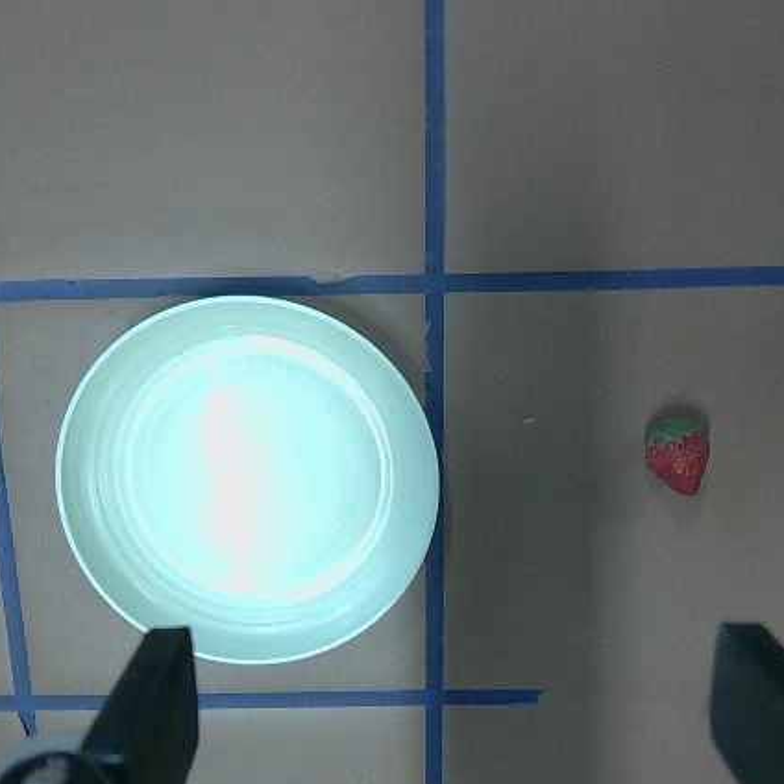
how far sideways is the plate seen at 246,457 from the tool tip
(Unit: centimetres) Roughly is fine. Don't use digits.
Ten centimetres left.
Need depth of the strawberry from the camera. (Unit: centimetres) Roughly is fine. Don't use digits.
Forty-four centimetres.
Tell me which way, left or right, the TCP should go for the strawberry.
Right.
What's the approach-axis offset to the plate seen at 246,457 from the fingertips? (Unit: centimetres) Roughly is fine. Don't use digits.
Thirty centimetres.
